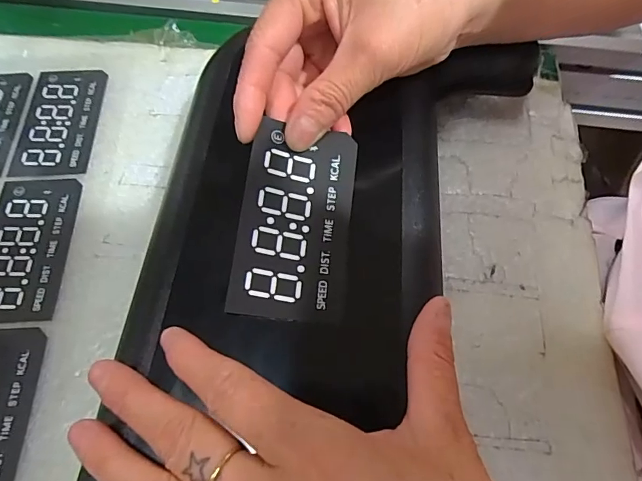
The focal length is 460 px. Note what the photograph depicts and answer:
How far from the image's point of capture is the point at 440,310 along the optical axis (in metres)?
0.18

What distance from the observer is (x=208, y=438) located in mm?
149

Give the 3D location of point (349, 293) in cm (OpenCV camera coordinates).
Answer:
(1.2, 2.3, 19.8)

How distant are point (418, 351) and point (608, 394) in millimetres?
120

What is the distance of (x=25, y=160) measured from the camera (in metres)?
0.29

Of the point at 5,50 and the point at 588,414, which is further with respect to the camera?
the point at 5,50

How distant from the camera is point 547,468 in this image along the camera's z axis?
0.686ft

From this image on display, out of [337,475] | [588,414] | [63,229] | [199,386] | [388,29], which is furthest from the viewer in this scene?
[63,229]

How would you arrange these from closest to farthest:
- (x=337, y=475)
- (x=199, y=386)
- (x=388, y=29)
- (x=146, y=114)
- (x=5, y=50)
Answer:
(x=337, y=475) → (x=199, y=386) → (x=388, y=29) → (x=146, y=114) → (x=5, y=50)

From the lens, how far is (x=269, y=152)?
0.21m

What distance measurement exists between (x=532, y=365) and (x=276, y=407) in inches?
5.81

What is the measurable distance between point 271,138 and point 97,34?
24.4cm

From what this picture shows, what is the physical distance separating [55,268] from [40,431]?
8.6cm

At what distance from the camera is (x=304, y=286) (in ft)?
0.65

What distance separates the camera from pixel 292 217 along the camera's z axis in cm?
20.9

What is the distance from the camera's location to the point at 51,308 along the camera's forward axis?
247 mm

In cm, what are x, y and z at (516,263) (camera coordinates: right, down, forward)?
(10.9, 1.3, 25.6)

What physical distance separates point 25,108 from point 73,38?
78 mm

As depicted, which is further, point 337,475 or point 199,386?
point 199,386

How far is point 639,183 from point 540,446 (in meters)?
0.15

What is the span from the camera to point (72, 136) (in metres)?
0.30

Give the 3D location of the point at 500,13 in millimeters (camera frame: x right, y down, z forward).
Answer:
(91, -115, 232)

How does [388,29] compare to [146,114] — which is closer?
[388,29]
